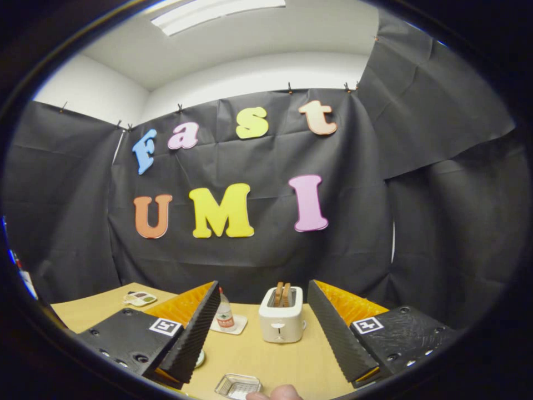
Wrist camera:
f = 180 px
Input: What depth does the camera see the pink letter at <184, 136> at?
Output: 38.4 inches
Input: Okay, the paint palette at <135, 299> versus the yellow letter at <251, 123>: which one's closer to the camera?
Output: the paint palette
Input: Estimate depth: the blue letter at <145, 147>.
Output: 40.0 inches
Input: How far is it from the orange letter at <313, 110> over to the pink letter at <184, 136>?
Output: 31.7 inches
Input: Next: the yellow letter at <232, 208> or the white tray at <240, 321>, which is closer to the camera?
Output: the white tray
